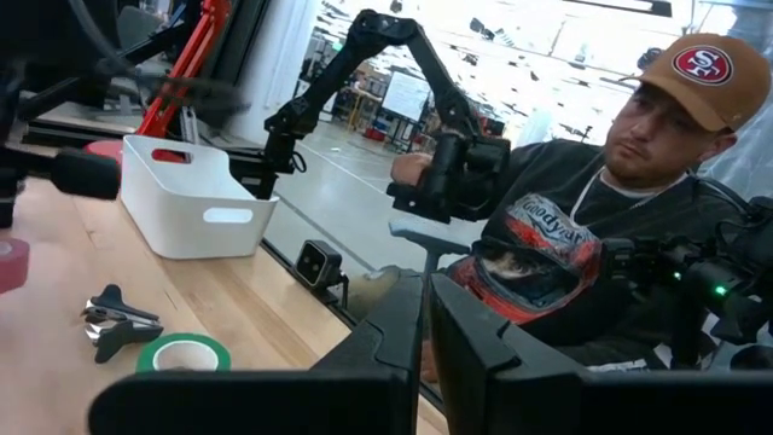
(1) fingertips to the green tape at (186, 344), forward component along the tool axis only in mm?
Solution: 151
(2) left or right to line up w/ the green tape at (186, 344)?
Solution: left
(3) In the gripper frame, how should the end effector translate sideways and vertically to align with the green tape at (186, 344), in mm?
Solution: left by 167, then down by 136
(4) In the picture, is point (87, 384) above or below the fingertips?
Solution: below
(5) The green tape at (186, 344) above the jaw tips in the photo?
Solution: no
